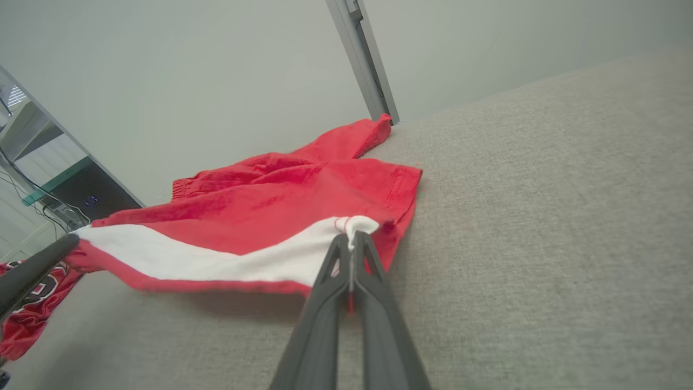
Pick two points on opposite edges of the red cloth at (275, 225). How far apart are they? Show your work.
True span ≈ 22.6 cm
Opposite edges: (118, 277), (419, 179)
Apparent span = √((419 − 118)² + (277 − 179)²) = 317 px
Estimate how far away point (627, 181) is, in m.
0.14
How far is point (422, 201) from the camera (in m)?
0.19
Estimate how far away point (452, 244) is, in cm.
15.4
